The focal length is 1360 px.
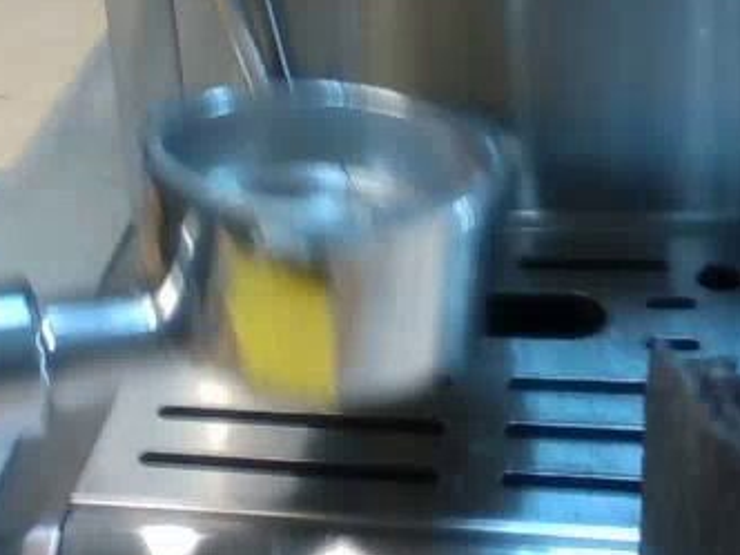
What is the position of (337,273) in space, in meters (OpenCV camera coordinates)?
(-0.005, -0.001, 0.204)

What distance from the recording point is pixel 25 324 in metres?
0.224

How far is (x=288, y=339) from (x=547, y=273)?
5.54 inches

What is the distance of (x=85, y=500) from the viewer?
0.943 ft

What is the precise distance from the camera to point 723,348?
31.0cm

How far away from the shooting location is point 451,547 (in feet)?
0.887

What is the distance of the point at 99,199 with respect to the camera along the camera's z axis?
1.332ft

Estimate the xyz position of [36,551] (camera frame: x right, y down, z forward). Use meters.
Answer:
(-0.069, 0.057, 0.282)

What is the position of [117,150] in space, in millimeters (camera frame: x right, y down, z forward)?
(-81, -41, 431)

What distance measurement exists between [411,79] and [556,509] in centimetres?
12.4

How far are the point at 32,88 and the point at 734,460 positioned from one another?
54.0 cm

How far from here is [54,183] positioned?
16.39 inches

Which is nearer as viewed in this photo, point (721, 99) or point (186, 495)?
point (186, 495)

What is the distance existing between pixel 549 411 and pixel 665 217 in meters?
0.082

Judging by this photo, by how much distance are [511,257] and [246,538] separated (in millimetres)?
110

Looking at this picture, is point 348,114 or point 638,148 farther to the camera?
point 638,148

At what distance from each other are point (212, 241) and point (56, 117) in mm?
263

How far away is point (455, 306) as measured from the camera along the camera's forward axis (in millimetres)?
216

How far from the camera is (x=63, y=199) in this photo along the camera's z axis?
408 millimetres

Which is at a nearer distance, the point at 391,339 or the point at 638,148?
the point at 391,339

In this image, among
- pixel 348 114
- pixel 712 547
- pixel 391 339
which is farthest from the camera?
pixel 348 114

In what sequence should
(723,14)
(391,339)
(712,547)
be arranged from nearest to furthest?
(712,547) → (391,339) → (723,14)

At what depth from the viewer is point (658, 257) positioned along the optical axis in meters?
0.342
